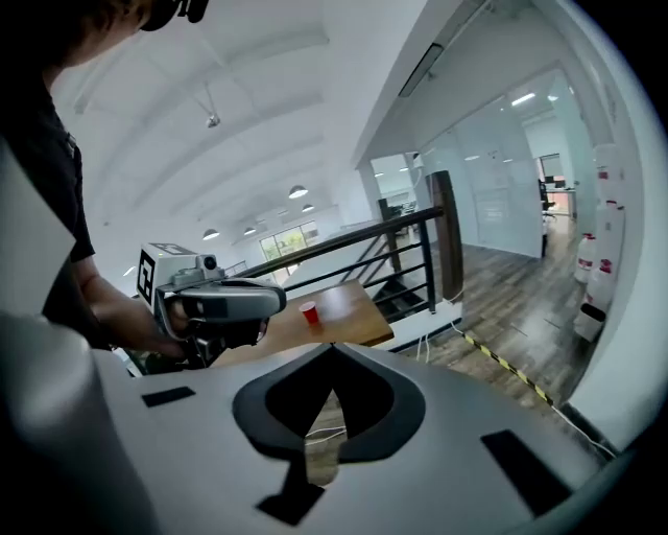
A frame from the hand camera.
Do you think the surface at (292, 140) or the cup at (308, 312) is closer to the camera? Answer: cup at (308, 312)
distance the table at (350, 319) and the cup at (308, 312)
(Unit: m) Number only. Answer: 0.19
Which sits in front relative to the camera, the table at (350, 319) or the surface at (323, 126)? Answer: table at (350, 319)
Does the camera see the surface at (428, 137) at a greater distance than the surface at (255, 317)? Yes or no? Answer: yes
Any idea how far the surface at (292, 140) is from the surface at (365, 280) (m)? Number only. Answer: 3.93
I'd like the distance from the camera to the surface at (473, 208). (Unit: m) Number only. Answer: 2.29
